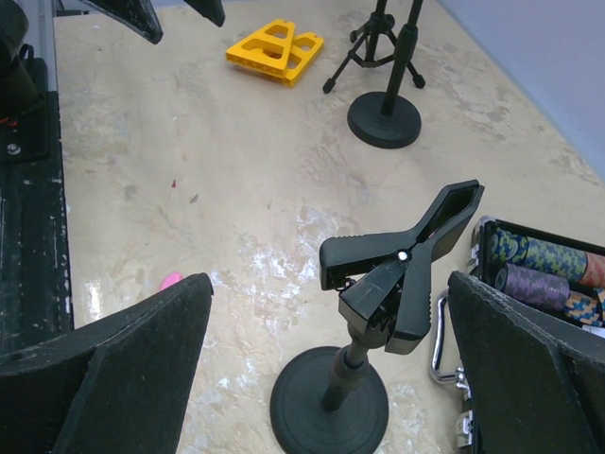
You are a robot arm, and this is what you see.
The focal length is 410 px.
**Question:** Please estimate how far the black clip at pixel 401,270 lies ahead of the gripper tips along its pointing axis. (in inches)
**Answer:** Approximately 0.6 in

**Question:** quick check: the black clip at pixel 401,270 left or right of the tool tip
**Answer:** Right

